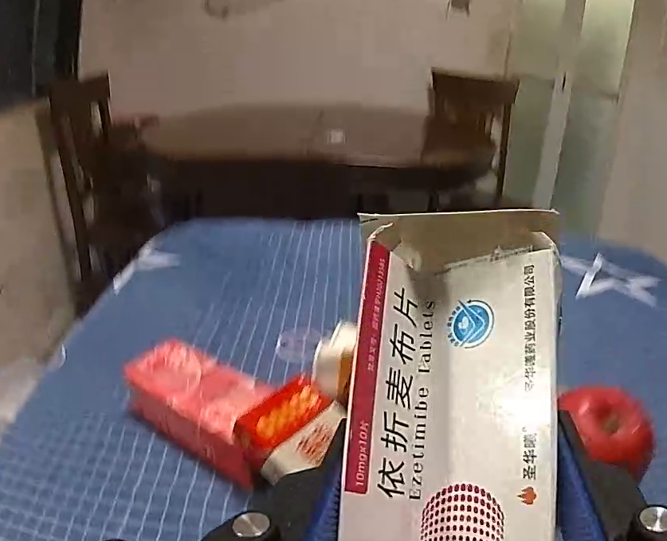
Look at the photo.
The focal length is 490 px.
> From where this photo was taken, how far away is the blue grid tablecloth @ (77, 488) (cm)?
25.5
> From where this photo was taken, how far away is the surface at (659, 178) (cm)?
201.1
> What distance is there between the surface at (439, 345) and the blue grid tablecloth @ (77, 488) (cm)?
26.3
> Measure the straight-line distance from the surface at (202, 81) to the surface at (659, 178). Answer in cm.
221.7
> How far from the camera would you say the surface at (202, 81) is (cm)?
202.1
